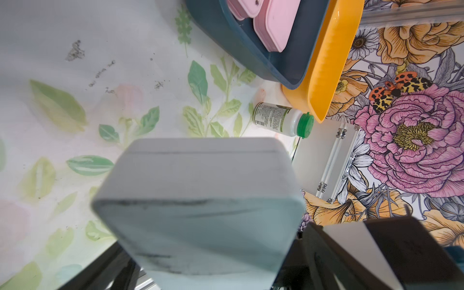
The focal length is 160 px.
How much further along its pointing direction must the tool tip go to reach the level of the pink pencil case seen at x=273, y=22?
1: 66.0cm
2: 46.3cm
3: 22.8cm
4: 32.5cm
3
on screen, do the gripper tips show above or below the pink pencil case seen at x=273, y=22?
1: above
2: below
2
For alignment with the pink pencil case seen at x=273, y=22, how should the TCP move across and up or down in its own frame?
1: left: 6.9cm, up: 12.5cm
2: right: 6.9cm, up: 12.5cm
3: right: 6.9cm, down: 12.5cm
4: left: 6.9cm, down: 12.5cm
2
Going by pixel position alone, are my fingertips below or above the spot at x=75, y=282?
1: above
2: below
1
